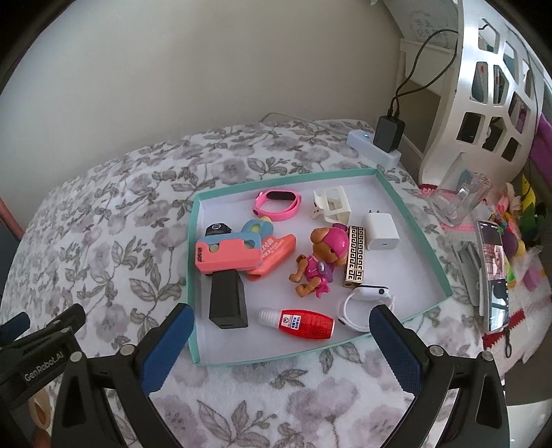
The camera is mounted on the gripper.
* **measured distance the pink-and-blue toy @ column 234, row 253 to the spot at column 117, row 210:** 12.7 inches
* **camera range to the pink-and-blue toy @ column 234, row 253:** 8.3 inches
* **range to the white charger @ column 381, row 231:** 9.5 inches
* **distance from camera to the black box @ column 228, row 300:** 7.4 inches
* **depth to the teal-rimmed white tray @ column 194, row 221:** 10.8 inches
